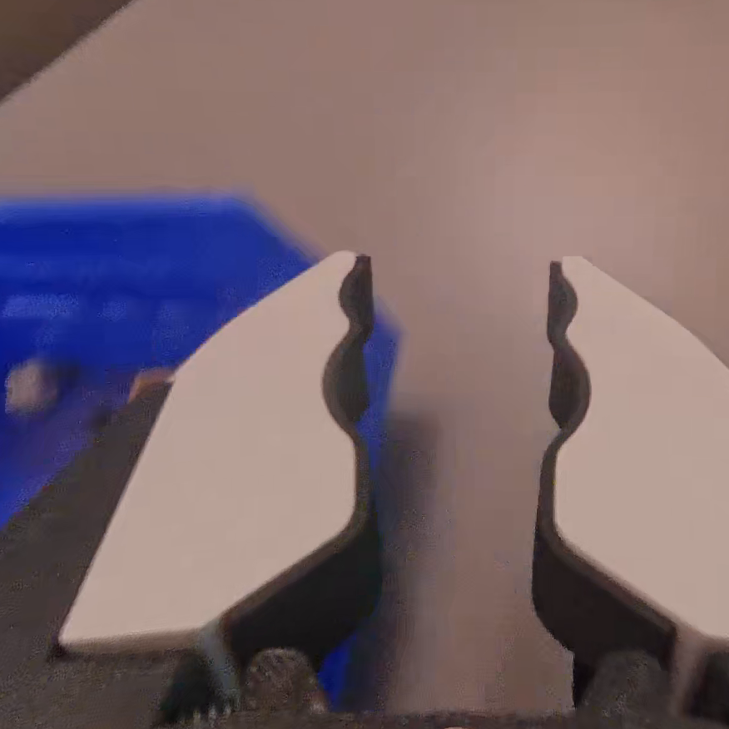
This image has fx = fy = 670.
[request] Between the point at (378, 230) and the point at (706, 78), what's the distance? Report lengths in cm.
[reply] 13.9
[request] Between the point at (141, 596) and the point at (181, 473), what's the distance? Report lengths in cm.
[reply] 1.6
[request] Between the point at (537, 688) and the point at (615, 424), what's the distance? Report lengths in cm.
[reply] 14.0
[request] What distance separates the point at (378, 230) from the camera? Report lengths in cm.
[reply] 27.0
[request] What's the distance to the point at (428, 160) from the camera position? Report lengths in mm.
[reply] 271
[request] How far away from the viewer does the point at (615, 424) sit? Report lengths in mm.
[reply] 83
